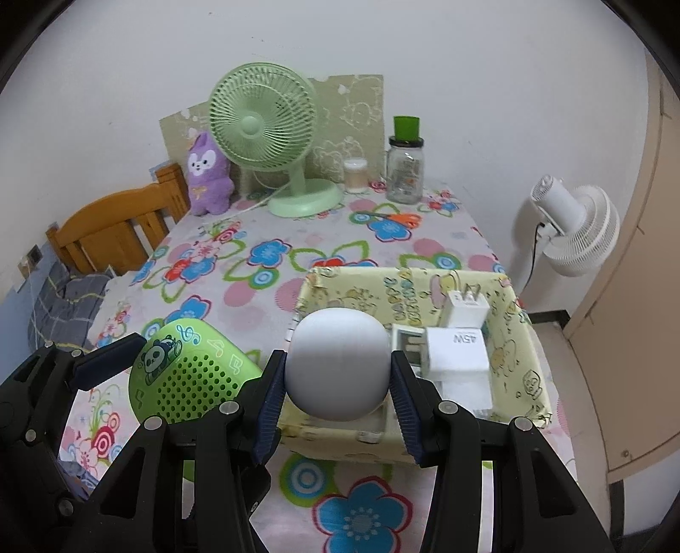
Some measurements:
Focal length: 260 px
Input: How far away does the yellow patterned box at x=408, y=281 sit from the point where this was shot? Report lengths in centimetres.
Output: 23.4 cm.
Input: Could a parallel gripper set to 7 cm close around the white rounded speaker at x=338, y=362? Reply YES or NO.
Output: YES.
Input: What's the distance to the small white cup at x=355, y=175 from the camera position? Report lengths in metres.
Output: 0.545 m.
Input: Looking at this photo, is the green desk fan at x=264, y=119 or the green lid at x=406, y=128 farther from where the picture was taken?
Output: The green lid.
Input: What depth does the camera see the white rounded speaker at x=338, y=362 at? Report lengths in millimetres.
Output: 106 mm.
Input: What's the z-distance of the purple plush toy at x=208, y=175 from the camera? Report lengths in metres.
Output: 0.520 m.
